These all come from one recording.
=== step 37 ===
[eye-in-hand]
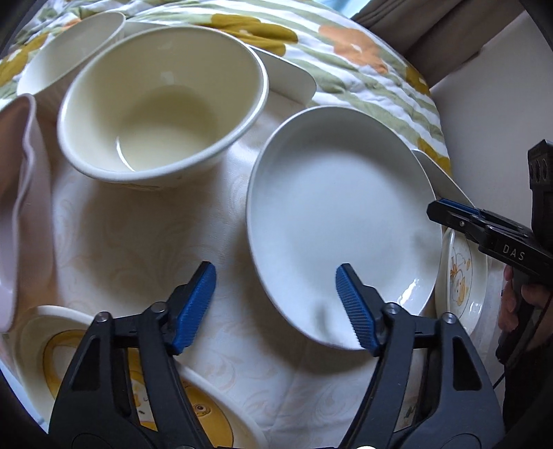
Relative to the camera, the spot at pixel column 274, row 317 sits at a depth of 4.9 in.
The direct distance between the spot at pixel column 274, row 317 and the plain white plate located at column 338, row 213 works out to 3.5 in.
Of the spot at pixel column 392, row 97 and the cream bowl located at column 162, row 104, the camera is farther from the spot at pixel column 392, row 97.
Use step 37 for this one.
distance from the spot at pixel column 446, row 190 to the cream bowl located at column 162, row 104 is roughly 11.6 in
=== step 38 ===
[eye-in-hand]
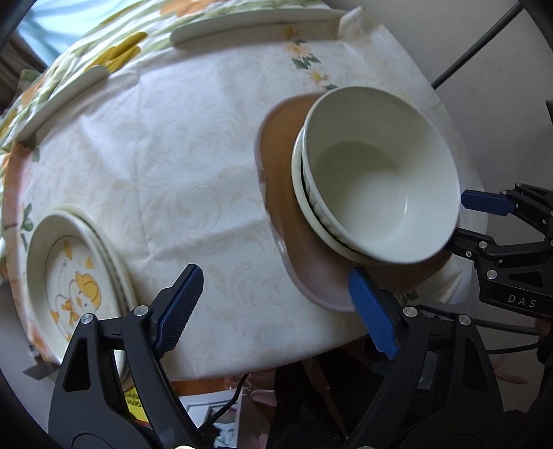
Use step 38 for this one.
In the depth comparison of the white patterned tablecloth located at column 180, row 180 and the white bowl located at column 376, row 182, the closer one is the white bowl.
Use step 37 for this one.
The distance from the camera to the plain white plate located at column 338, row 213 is 6.2 in.
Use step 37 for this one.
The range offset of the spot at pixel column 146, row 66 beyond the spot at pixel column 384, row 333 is 1.3 in.
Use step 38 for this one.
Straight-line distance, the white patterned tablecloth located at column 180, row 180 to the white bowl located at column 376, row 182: 6.5 in.
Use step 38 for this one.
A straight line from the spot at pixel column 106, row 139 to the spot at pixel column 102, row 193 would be 2.7 in long.
